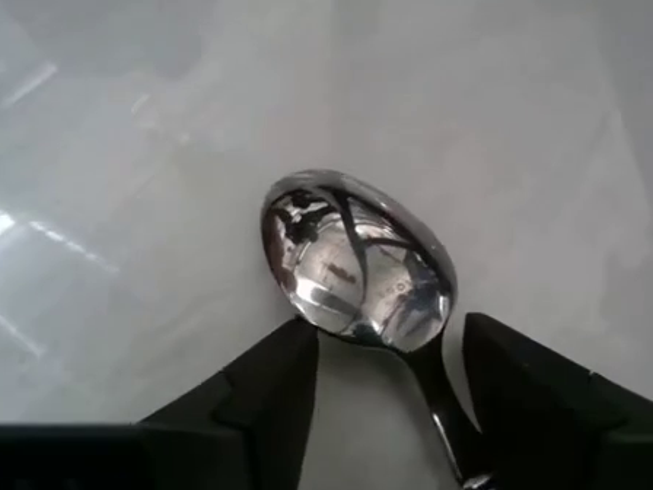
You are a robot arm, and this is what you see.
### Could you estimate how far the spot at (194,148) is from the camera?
Close to 12.4 cm.

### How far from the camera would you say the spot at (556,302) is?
10.6 cm from the camera.

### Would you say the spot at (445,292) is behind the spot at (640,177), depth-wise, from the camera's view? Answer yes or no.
no

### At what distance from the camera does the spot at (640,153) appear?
Roughly 12.0 cm from the viewpoint.

